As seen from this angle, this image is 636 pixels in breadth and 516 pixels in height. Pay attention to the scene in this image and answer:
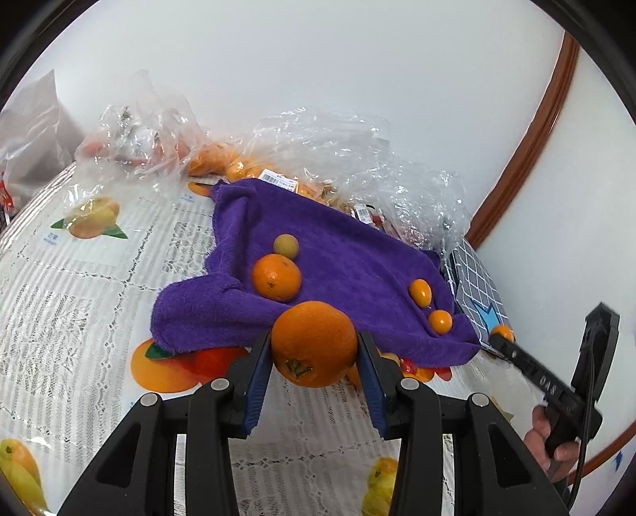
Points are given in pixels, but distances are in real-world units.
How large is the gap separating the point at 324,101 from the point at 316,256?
31.3cm

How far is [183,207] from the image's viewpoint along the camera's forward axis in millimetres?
242

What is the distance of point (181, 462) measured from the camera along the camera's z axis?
0.085 m

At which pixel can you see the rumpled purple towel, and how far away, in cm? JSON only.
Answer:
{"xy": [337, 258], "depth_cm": 30.9}

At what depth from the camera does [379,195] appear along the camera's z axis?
0.424 metres

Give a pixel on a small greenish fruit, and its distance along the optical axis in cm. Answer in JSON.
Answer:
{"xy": [286, 245], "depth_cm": 24.2}

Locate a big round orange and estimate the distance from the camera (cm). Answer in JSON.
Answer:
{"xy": [313, 343], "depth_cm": 10.2}

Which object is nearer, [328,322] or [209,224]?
[328,322]

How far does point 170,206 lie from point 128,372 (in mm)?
191

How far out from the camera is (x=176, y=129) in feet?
0.753

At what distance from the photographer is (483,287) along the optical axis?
0.477 m

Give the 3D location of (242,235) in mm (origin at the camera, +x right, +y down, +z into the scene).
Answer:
(-67, -37, 222)

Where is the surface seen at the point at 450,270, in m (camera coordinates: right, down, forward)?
(0.272, -0.009, 0.436)

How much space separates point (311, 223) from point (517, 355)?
1.001ft

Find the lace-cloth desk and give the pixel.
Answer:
(79, 310)

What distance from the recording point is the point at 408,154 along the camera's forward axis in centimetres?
48.4

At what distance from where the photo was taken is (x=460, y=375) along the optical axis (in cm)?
26.3

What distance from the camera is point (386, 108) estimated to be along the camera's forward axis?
400 mm

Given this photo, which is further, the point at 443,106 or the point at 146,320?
the point at 443,106

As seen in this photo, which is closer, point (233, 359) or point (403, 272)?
point (233, 359)

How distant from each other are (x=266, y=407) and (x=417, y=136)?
574 millimetres
